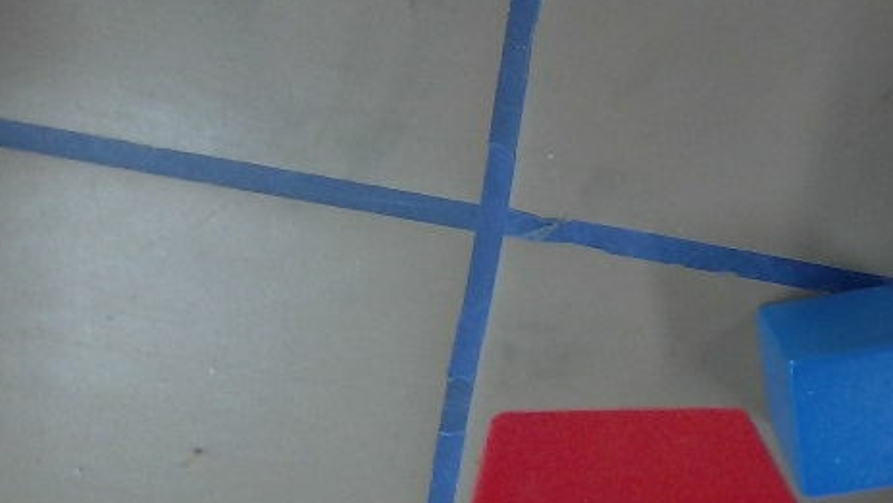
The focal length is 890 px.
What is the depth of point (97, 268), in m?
0.319
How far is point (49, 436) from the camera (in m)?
0.336
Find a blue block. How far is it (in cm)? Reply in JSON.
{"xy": [857, 363], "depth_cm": 27.3}
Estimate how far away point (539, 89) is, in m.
0.302
